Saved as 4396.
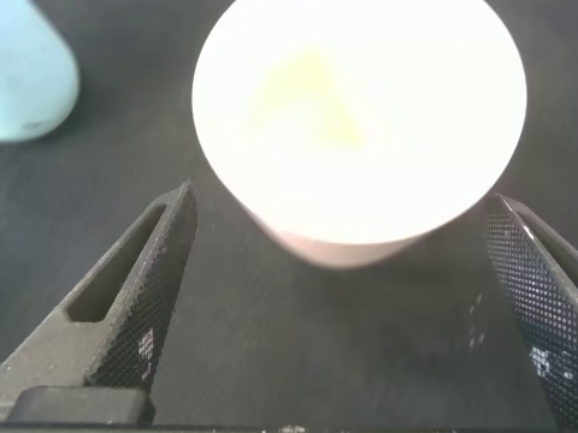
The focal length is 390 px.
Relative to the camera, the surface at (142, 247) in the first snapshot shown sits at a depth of 10.5 centimetres.
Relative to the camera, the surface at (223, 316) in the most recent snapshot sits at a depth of 18.0 centimetres.
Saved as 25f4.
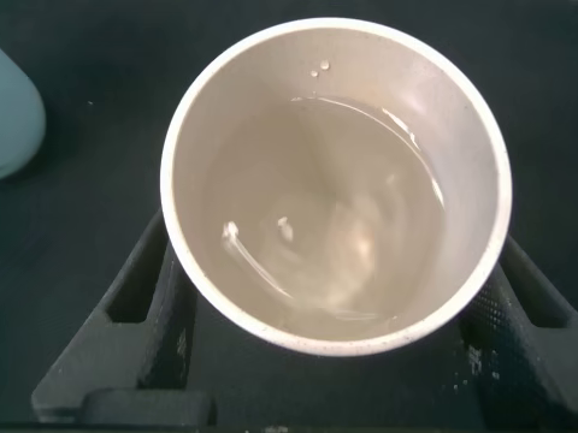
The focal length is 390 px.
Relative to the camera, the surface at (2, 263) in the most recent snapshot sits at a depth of 18.9 centimetres.
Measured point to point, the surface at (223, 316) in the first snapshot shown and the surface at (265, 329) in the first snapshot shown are 2.0 centimetres apart.
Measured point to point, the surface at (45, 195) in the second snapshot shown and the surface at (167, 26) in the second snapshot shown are 11.8 centimetres apart.
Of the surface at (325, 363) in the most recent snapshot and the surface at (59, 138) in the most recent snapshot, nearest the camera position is the surface at (325, 363) in the most recent snapshot.
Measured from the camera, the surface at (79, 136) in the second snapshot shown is 20.9 centimetres away.
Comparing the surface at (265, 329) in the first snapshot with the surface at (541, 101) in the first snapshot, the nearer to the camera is the surface at (265, 329) in the first snapshot.
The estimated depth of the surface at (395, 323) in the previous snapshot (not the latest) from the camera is 17.3 centimetres.
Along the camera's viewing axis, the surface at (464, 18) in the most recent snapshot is 23.4 centimetres out.
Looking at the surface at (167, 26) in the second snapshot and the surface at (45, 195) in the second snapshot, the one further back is the surface at (167, 26) in the second snapshot.
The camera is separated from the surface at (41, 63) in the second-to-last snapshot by 18.9 centimetres.
